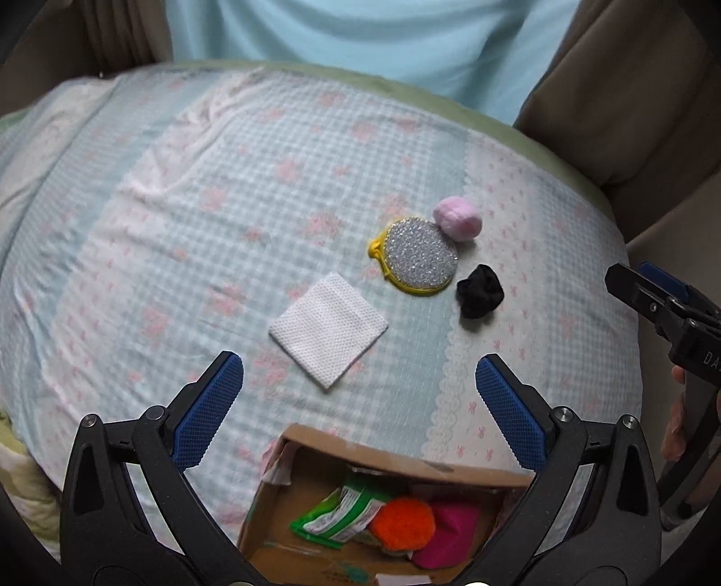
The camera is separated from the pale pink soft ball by 35cm.
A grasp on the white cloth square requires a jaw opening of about 11cm.
